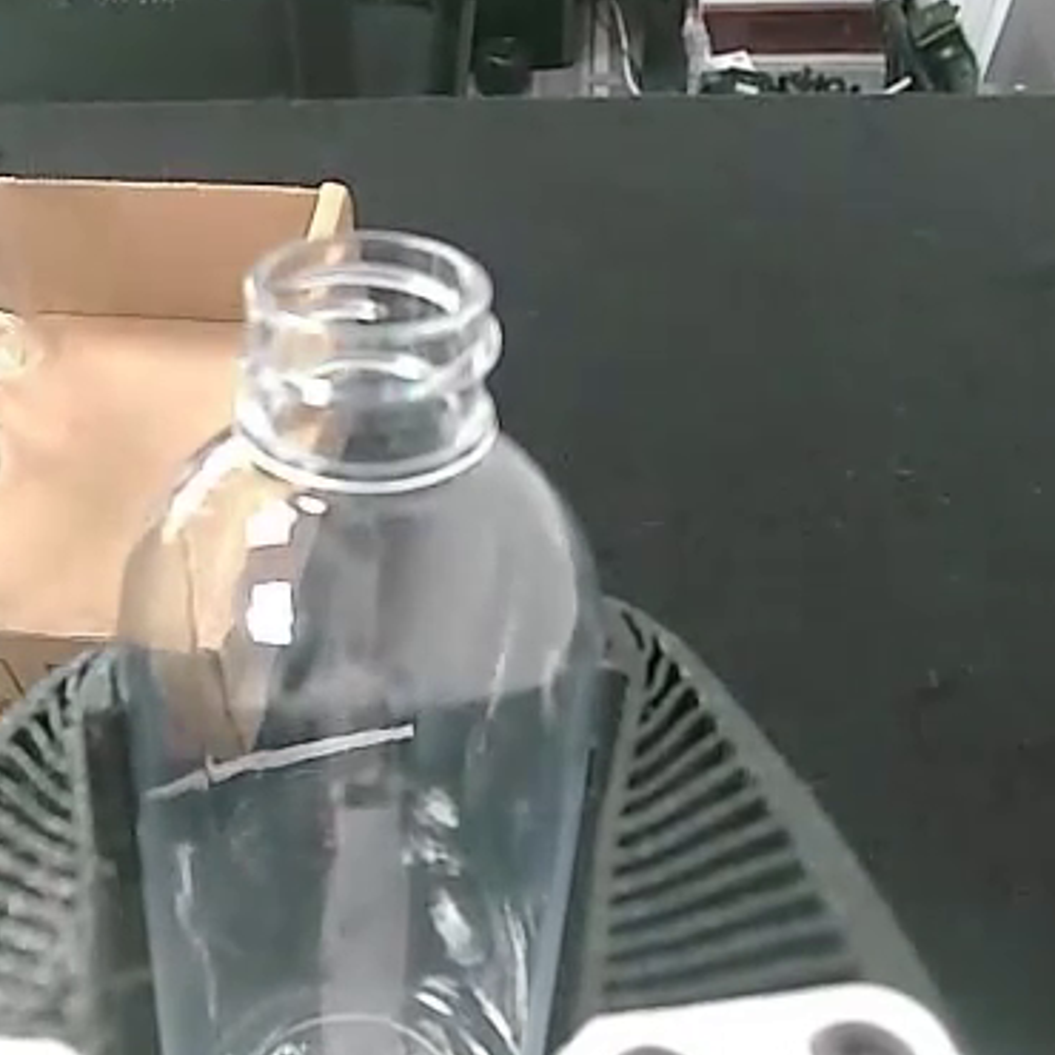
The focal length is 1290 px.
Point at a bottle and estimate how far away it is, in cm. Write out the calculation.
Location: (357, 660)
Opposite edges: (121, 681), (594, 681)
Span in pixels = 594 - 121 = 473 px
True span ≈ 4.0 cm
Distance from the camera = focal length × true span / span in pixels = 1290 × 4.0 / 473 = 10.9 cm
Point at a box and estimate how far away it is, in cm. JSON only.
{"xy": [135, 269], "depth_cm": 37.8}
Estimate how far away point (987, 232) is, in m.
0.38
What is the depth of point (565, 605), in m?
0.11
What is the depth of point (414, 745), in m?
0.10
